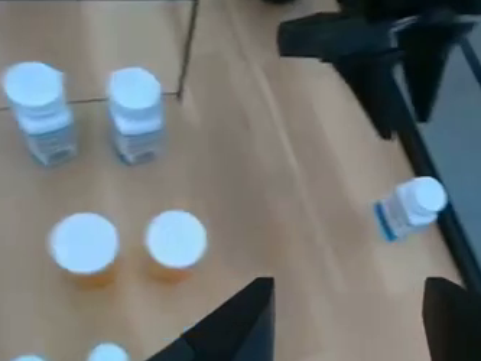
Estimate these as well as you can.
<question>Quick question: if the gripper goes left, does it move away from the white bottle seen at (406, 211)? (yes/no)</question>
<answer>Yes.</answer>
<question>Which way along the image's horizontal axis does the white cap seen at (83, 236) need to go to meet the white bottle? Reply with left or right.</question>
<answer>Right.</answer>
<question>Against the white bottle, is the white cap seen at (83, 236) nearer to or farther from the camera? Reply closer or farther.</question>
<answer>Closer.</answer>
